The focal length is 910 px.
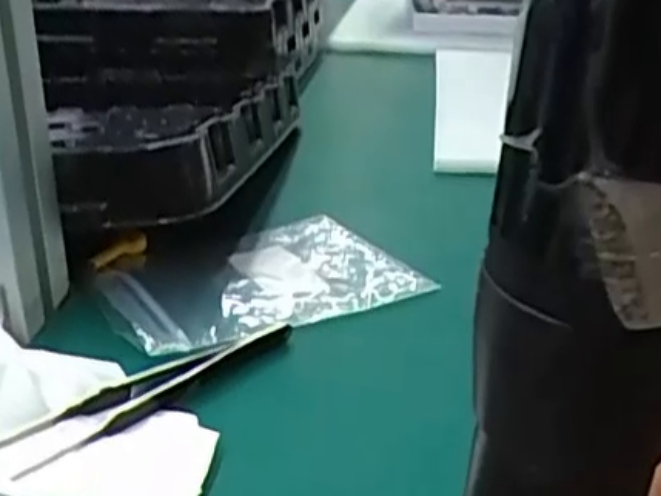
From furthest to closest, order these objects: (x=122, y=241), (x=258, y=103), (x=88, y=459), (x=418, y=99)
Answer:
(x=418, y=99), (x=258, y=103), (x=122, y=241), (x=88, y=459)

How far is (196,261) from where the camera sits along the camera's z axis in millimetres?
411

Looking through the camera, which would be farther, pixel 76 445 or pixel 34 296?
pixel 34 296

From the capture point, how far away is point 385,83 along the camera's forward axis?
2.902ft

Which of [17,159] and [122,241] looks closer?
[17,159]

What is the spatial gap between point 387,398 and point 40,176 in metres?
0.15

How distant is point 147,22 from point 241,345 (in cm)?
39.9

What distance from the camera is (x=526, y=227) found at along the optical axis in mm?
110

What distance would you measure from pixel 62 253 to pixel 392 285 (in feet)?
0.45

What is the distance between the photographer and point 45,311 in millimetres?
349

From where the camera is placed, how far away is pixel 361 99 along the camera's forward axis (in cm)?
86.5

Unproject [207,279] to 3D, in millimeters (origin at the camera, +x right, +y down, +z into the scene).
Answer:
(-53, 14, 393)

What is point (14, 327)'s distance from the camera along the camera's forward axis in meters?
0.33

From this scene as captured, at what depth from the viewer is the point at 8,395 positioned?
28.3cm

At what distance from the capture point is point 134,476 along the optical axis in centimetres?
27.1

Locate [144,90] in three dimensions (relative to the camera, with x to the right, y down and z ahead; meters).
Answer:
(-0.134, -0.113, 0.656)

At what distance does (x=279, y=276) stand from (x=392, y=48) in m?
0.63

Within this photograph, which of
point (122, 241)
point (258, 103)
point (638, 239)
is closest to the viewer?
point (638, 239)

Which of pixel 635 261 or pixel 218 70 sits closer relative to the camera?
pixel 635 261

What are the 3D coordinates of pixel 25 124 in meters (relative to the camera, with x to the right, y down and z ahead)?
(-0.109, -0.044, 0.326)

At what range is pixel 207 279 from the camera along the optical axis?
1.288 ft

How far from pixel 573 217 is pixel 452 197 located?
1.571ft
